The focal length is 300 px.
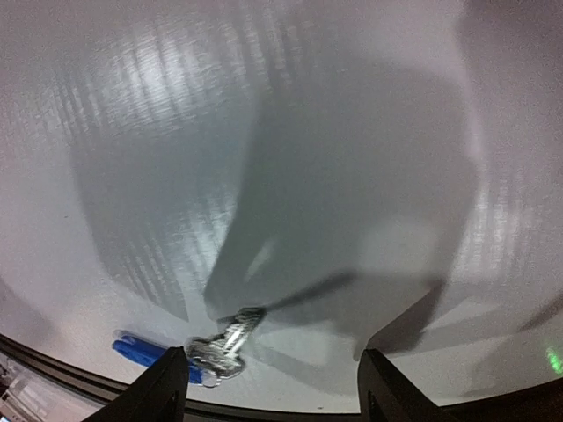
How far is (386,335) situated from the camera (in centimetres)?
9.1

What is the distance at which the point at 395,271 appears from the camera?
79 millimetres

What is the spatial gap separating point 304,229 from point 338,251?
1.1 centimetres

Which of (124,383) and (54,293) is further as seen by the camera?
(124,383)

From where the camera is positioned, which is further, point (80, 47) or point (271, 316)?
point (271, 316)

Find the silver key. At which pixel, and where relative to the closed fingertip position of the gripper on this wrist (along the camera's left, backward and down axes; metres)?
(230, 341), offset (0.017, -0.014, -0.002)

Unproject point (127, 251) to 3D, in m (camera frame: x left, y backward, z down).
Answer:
(0.052, -0.099, 0.014)

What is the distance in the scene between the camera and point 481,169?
0.06 m

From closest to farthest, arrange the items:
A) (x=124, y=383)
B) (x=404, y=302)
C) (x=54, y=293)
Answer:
(x=404, y=302) → (x=54, y=293) → (x=124, y=383)

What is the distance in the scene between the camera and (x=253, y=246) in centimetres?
8.5

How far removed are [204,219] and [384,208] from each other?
0.161ft

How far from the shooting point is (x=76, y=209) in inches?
3.78

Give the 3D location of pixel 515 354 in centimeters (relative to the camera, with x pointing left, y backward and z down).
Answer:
(-9.8, -8.5, 5.8)

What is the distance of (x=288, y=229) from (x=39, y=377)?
391 millimetres

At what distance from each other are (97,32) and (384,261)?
10.4 cm

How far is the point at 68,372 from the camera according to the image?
192 mm

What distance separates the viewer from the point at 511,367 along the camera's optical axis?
0.09 metres

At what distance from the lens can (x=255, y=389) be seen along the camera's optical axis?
0.405 ft
